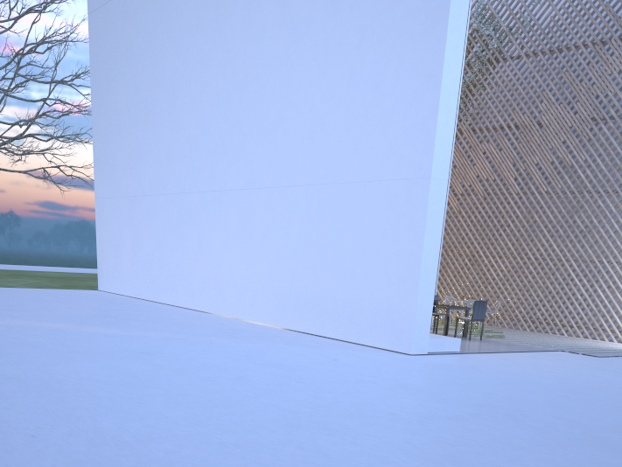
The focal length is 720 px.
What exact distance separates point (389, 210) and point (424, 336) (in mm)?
1102

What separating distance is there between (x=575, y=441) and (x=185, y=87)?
7599 mm

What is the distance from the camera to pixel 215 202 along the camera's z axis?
927cm

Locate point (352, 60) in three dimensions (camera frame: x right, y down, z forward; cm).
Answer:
(36, -137, 731)

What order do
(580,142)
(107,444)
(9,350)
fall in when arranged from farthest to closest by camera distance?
(580,142) > (9,350) > (107,444)

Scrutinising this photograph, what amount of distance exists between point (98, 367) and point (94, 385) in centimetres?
63

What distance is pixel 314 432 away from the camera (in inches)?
125

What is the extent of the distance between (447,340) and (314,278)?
157 cm

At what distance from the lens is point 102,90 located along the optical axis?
12196 mm

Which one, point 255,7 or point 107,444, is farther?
point 255,7

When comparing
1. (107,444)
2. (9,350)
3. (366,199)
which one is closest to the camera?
(107,444)

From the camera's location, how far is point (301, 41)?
26.2ft

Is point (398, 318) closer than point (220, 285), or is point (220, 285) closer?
point (398, 318)

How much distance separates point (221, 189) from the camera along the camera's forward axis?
916cm

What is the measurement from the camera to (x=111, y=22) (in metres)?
11.9

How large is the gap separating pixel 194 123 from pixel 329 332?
3.61m

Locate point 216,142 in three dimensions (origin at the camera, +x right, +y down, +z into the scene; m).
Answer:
(-1.08, -0.95, 9.29)

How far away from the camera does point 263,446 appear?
286cm

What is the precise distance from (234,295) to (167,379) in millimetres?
4489

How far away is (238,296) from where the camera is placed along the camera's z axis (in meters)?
8.75

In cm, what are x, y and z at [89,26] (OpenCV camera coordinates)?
(-325, -280, 1259)

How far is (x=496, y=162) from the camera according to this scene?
10627 millimetres
